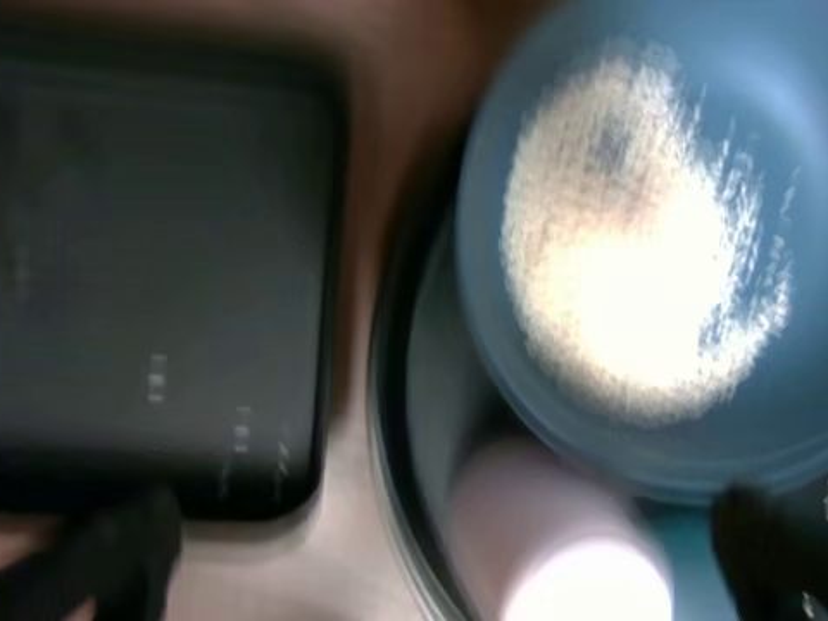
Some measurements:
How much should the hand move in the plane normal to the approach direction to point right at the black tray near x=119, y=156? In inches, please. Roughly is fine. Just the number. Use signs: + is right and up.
(-5, 1)
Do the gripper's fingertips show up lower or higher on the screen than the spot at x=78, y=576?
higher
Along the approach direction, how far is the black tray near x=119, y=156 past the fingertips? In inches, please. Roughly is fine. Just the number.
6
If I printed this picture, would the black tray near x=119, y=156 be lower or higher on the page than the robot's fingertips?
higher
